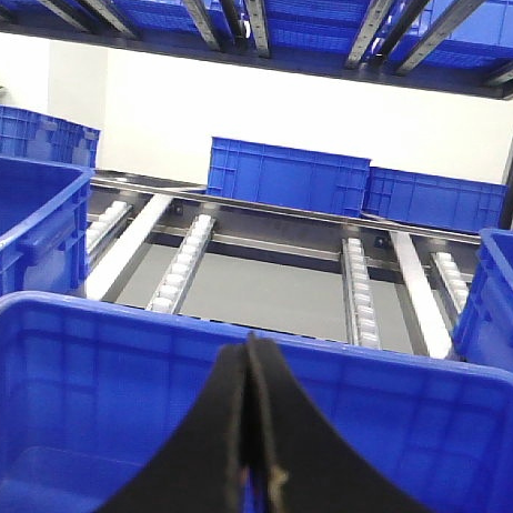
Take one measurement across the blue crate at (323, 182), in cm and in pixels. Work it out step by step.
Actual span ≈ 42.7 cm
Edges: (210, 166), (365, 188)
Span in the image = √((365 - 210)² + (188 - 166)²) = 157 px
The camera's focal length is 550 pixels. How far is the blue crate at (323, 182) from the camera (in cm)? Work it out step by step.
Distance from the camera = focal length · actual span / span in the image = 550 · 42.7 / 157 = 149.6 cm
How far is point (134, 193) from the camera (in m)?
1.128
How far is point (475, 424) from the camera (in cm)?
44.8
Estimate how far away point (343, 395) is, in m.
0.451
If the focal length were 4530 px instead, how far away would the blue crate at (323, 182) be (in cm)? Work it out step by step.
Distance from the camera = focal length · actual span / span in the image = 4530 · 42.7 / 157 = 1232.0 cm
